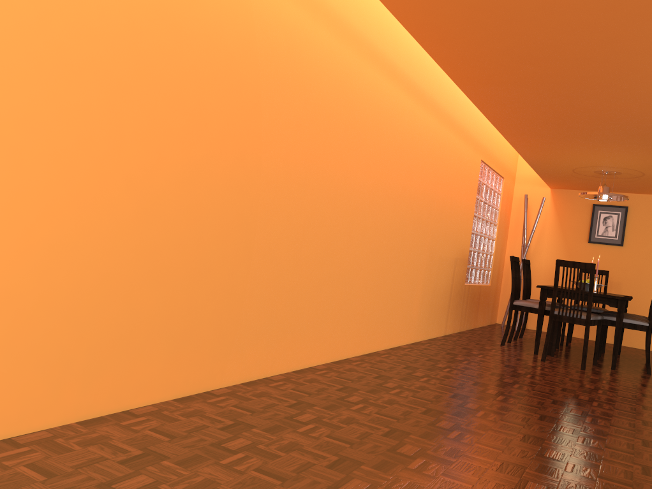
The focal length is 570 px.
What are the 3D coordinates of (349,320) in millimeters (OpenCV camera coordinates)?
(145, 460, 3431)

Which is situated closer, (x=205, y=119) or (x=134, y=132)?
(x=134, y=132)

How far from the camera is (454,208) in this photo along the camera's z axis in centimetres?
499

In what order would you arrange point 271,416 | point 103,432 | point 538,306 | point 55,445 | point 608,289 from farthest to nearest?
point 608,289, point 538,306, point 271,416, point 103,432, point 55,445

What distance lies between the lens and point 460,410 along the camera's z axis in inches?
101

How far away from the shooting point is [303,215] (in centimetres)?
284

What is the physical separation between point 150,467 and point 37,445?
1.10 ft

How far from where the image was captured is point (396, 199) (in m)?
3.84

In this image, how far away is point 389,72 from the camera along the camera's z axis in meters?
3.52

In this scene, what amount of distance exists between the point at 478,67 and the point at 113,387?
236 cm

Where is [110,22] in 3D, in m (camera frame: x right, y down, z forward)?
(-0.67, -0.68, 1.74)

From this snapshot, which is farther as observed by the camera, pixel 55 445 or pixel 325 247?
pixel 325 247

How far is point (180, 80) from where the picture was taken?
2020 millimetres

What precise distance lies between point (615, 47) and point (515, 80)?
651 millimetres

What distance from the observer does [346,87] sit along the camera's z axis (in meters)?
3.07

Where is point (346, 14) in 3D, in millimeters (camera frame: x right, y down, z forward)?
(106, -1209, 2979)

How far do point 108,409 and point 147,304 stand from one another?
0.37 m

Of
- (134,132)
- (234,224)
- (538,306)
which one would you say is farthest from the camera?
(538,306)

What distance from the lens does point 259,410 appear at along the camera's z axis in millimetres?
2181

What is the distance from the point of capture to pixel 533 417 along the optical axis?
2.62 metres

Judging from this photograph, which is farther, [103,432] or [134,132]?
[134,132]

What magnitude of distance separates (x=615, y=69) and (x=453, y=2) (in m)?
1.04

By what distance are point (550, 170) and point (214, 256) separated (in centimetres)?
439
